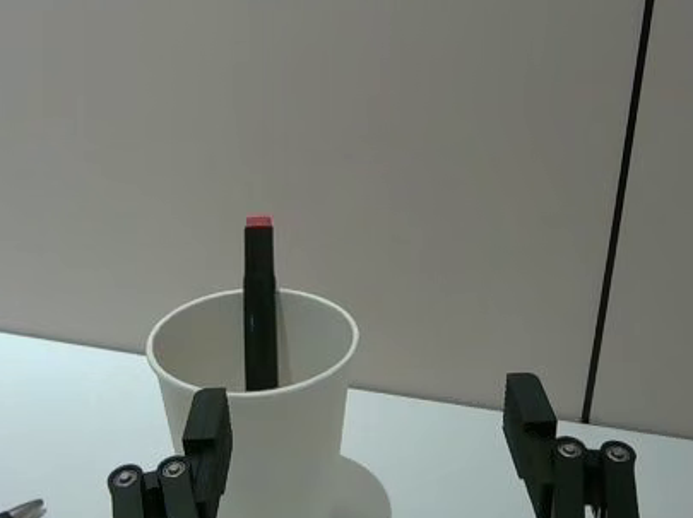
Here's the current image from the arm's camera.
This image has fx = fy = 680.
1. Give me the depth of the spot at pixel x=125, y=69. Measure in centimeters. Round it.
It's 40 cm away.
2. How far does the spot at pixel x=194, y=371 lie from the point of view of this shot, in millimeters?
314 mm.
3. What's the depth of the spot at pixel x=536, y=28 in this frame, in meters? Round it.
0.34 m.
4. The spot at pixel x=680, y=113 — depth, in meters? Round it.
0.33 m or so.
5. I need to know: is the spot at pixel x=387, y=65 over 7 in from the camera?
yes
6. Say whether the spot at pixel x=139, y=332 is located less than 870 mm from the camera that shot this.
yes
